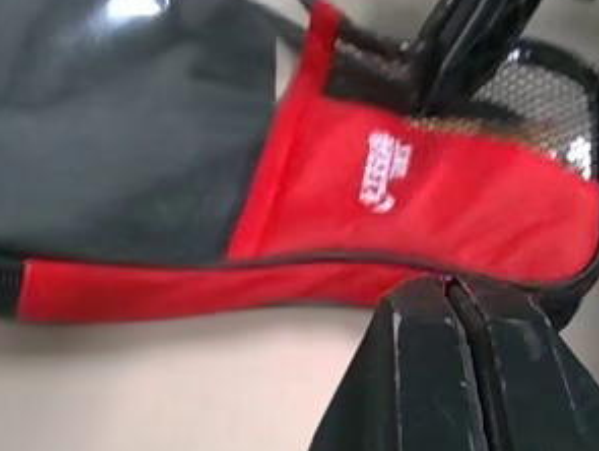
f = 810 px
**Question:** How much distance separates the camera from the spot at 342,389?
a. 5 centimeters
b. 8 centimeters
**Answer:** b.

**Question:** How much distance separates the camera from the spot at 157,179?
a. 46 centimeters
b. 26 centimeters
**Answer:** b.

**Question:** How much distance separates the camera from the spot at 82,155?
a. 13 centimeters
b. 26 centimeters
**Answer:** b.

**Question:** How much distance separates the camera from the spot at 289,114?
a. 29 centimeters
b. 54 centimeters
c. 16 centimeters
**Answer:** a.

